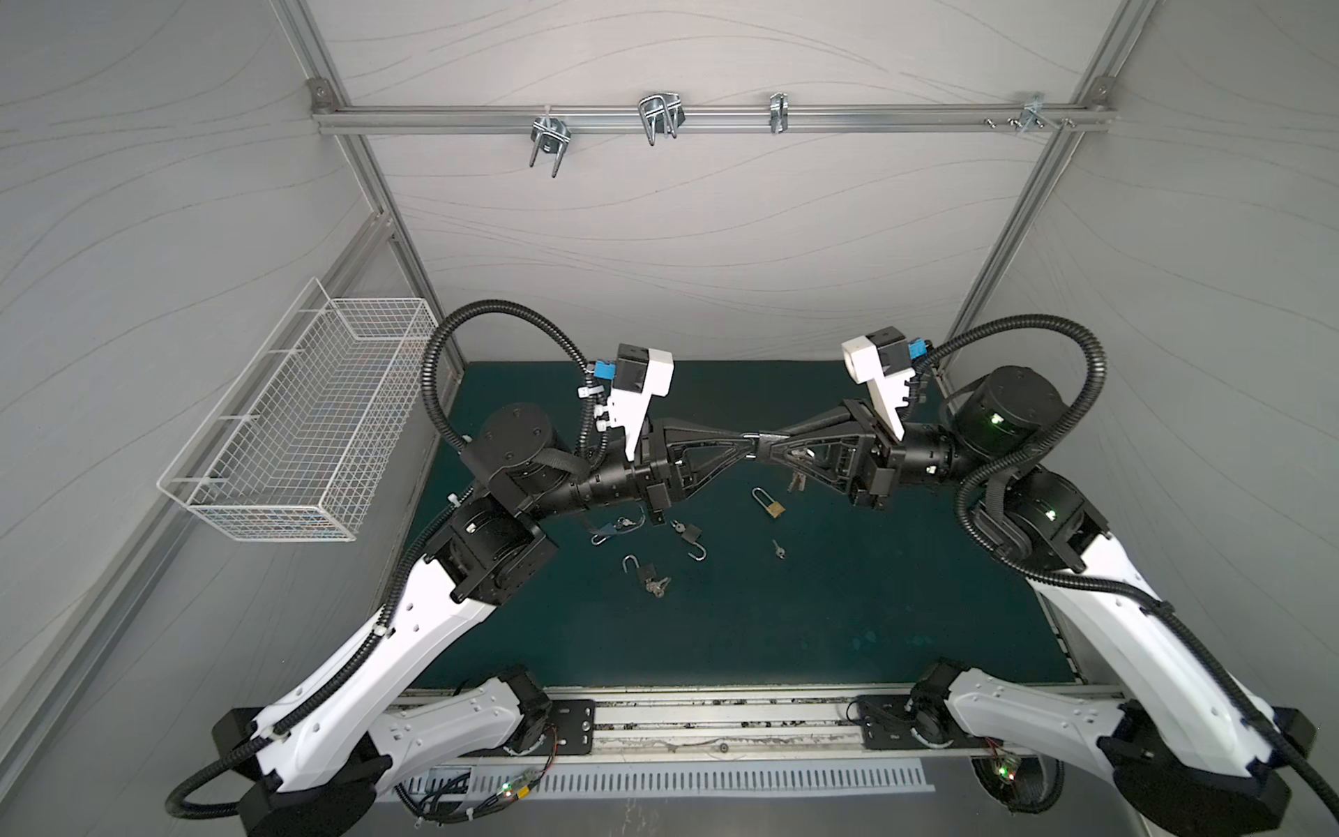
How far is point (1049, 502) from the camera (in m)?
0.426
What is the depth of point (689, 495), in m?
0.462
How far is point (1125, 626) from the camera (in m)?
0.391
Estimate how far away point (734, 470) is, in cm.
46.3
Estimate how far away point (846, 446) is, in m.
0.442
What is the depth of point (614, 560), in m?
0.923
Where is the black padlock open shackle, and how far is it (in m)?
(692, 532), 0.950 m
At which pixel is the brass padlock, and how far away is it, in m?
(775, 509), 0.980 m
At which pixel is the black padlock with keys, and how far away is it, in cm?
(657, 585), 88.5 cm
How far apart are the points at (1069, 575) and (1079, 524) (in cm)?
5.2
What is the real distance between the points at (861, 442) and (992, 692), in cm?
41.0
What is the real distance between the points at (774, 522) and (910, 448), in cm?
55.7
